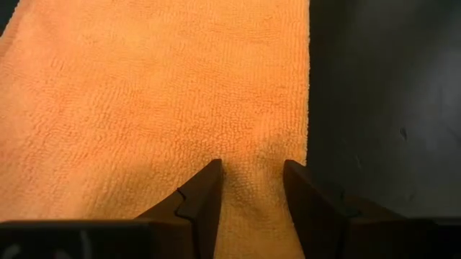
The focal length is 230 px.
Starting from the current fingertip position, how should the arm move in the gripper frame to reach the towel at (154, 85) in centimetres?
4.9 centimetres to the left, then 3.7 centimetres up, then 2.1 centimetres forward
